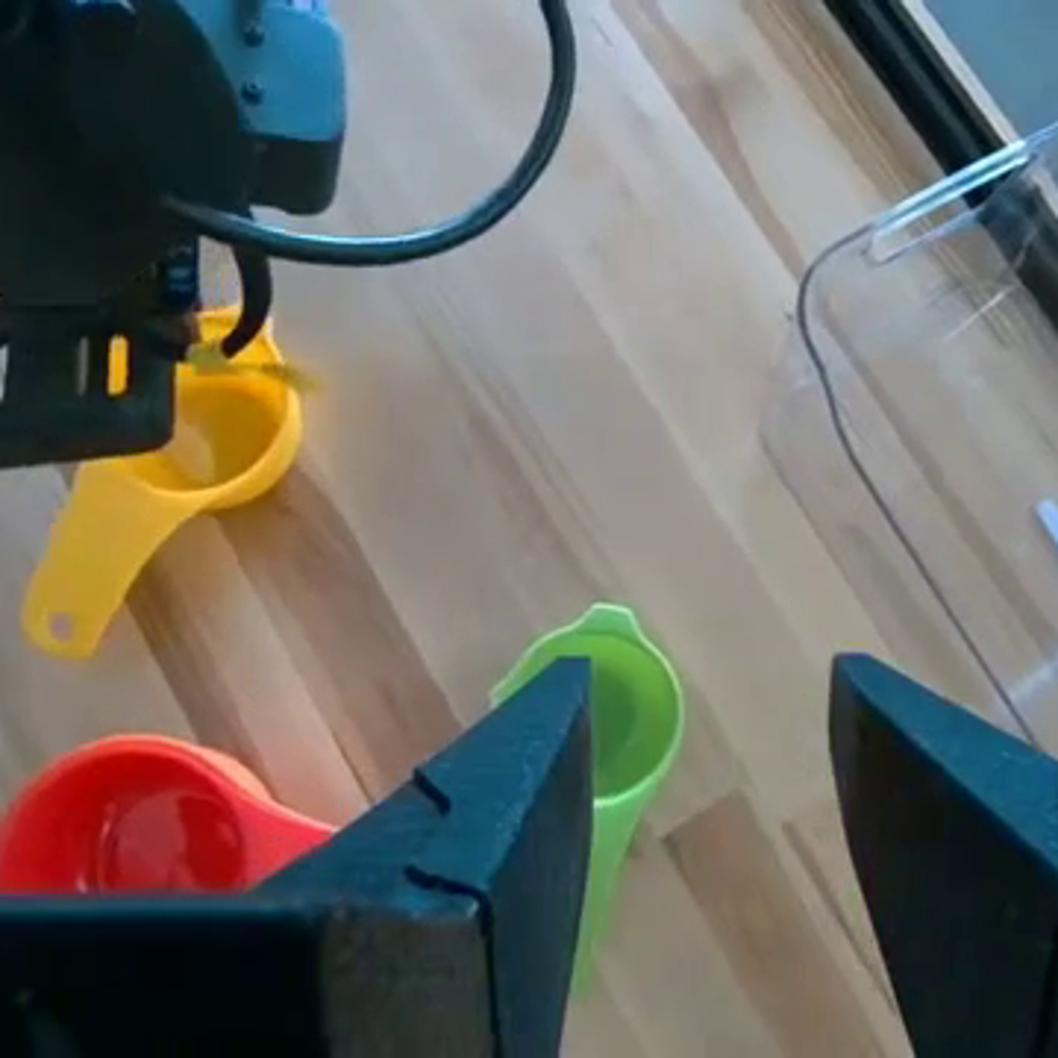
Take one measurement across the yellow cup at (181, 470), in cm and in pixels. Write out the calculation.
True span ≈ 13.4 cm
Endpoints: (24, 628), (285, 366)
Span in pixels = √((285 - 24)² + (628 - 366)²) = 370 px
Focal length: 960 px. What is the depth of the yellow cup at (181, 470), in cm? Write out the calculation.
Depth = focal length · true span / span in pixels = 960 · 13.4 / 370 = 34.8 cm
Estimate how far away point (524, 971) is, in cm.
6.8
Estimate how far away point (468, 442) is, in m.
0.40
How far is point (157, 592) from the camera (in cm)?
37.0
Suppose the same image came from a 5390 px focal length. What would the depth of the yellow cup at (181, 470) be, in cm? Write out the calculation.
Depth = focal length · true span / span in pixels = 5390 · 13.4 / 370 = 195.2 cm
